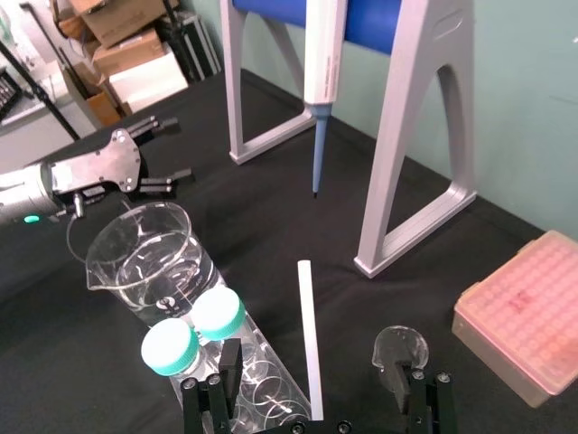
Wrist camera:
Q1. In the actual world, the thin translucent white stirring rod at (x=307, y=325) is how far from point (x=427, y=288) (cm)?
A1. 19.7 cm

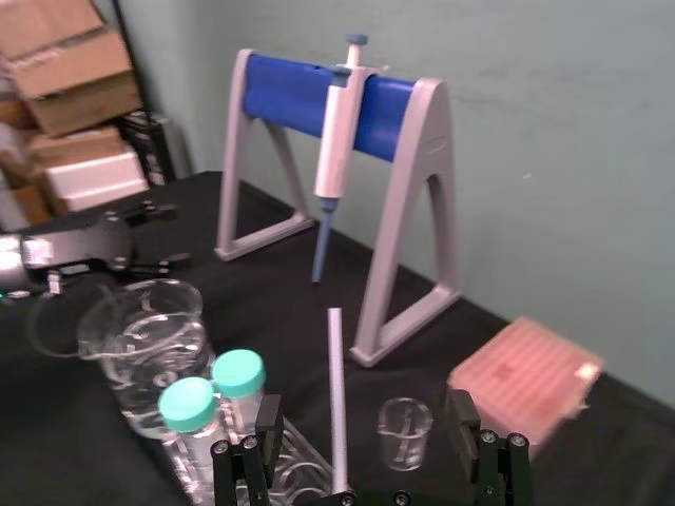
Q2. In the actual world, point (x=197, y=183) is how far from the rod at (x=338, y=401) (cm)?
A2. 68.4 cm

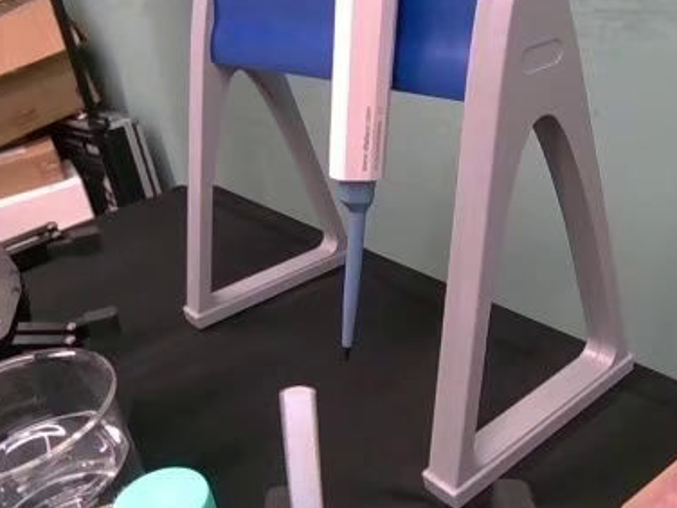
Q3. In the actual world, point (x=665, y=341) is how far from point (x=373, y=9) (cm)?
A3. 58.4 cm

